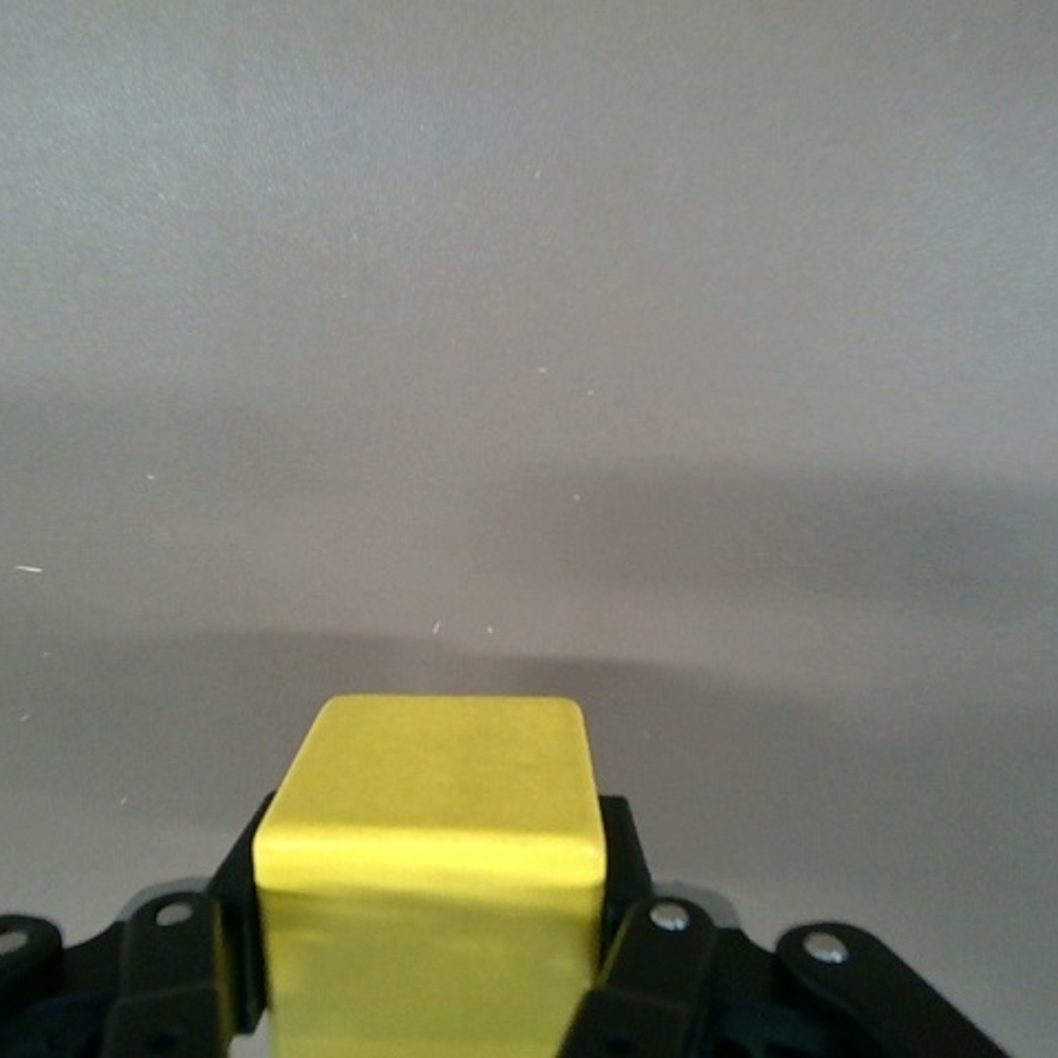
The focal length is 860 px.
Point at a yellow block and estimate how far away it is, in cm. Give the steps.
Location: (430, 838)
Edge pixels: (256, 877), (602, 877)
Apparent size = 602 - 256 = 346 px
Physical size ≈ 4.9 cm
Depth = focal length · physical size / apparent size = 860 · 4.9 / 346 = 12.2 cm
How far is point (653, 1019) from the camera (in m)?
0.09
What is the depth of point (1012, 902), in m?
0.23
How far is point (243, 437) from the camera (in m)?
0.21
